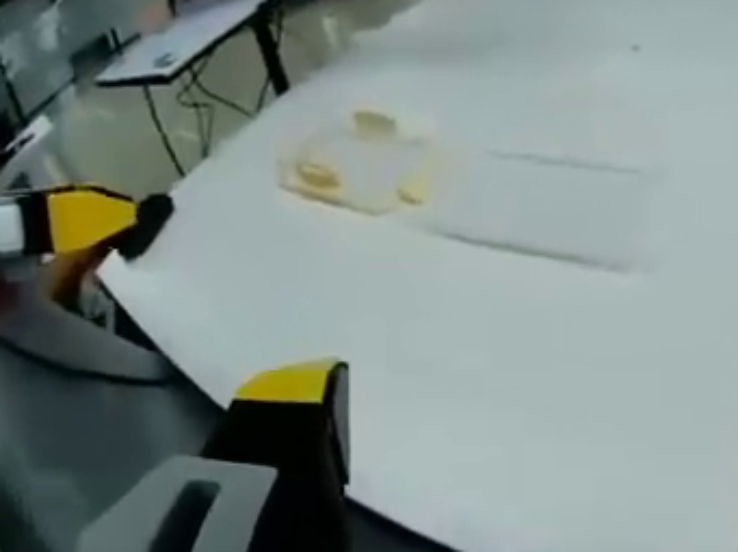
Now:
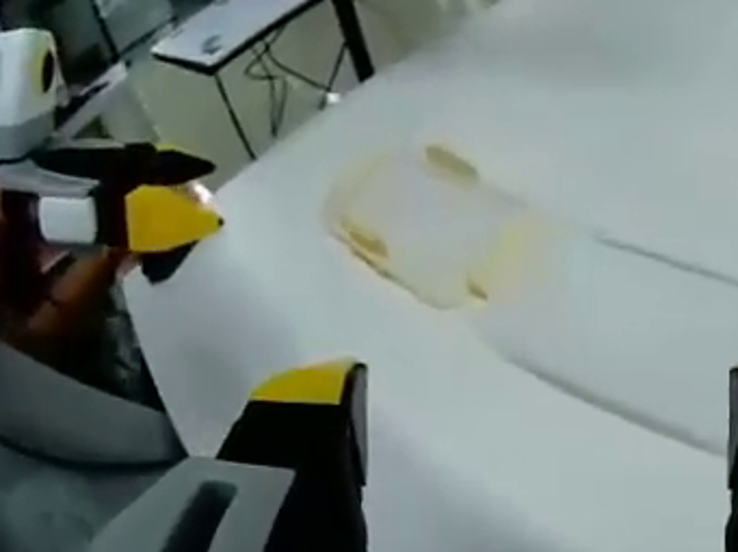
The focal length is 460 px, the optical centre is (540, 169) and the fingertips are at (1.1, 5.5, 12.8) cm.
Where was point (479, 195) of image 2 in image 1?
[399, 144]
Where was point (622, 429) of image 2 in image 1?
[534, 263]
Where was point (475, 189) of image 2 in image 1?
[395, 140]
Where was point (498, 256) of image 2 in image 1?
[424, 175]
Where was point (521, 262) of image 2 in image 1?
[439, 176]
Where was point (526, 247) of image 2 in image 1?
[442, 167]
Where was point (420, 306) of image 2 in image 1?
[362, 217]
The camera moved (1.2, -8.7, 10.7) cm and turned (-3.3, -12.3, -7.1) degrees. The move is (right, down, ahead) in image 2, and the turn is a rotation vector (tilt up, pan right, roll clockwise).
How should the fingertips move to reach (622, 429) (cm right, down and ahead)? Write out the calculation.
Same point in image 1: (534, 263)
Lens distortion: too large to triangulate
Depth: about 20.9 cm
Right of the camera: about 4.3 cm
Down from the camera: about 13.6 cm
Offset = (right, down, depth) - fingertips = (4.3, 13.6, 20.9) - (1.1, 5.5, 12.8) = (3.2, 8.1, 8.1) cm
If I closed now, would that point be between the fingertips? no
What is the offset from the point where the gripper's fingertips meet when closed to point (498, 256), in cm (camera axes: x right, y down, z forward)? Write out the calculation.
Same point in image 1: (424, 175)
Lens distortion: small
With the camera's turn undone = (424, 175) rotated by (3.3, 12.3, 7.1) degrees = (527, 141)
Disparity in y = 141 - 256 = -115 px
Pixels from centre = 141 - 169 = -28 px
Depth = (focal length * move down - pixels from centre * move ahead) / disparity = (460 * (-8.7) - (-28) * 10.7) / (-115) = (-4002 - (-299.6)) / (-115) = -3702.4 / (-115) = 32.2 cm
Right of the camera = (x - centre x) * depth / focal length = (498 - 540) * 32.2 / 460 = -2.9 cm
Down from the camera = (y - centre y) * depth / focal length = (256 - 169) * 32.2 / 460 = 6.1 cm
Offset = (right, down, depth) - fingertips = (-2.9, 6.1, 32.2) - (1.1, 5.5, 12.8) = (-4.0, 0.6, 19.4) cm
If I closed now, would that point be between the fingertips? no
